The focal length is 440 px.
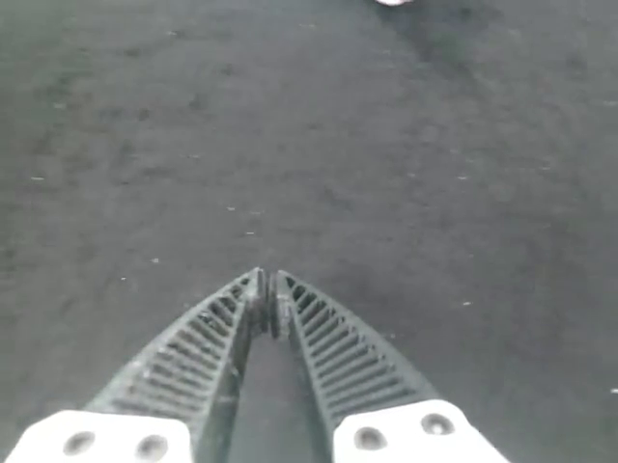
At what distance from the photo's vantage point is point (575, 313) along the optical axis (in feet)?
0.555

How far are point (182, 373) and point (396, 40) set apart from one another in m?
0.165

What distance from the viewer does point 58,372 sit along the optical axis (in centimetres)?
15.3

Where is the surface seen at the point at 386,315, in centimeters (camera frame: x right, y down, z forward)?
(3.1, 3.4, 16.5)

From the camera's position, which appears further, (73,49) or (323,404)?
(73,49)

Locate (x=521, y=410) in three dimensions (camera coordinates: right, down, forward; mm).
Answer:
(79, 67, 160)

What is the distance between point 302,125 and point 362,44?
47 mm

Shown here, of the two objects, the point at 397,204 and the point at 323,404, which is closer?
the point at 323,404

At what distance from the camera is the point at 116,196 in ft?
0.551

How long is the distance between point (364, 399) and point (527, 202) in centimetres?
12.8

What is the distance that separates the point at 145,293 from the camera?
0.527 feet

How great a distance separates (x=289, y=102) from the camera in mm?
182

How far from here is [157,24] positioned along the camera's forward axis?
0.610 feet

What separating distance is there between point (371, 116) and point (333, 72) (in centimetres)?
2.5

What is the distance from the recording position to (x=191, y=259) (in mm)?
165

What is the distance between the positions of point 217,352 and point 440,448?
5.0 cm

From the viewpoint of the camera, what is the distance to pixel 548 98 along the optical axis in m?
0.191

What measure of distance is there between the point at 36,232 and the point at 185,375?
0.350 ft

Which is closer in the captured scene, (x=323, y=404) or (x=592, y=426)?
(x=323, y=404)

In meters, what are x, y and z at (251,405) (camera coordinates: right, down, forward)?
(-0.018, 0.063, 0.154)

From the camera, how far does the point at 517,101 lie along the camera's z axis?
0.190 meters
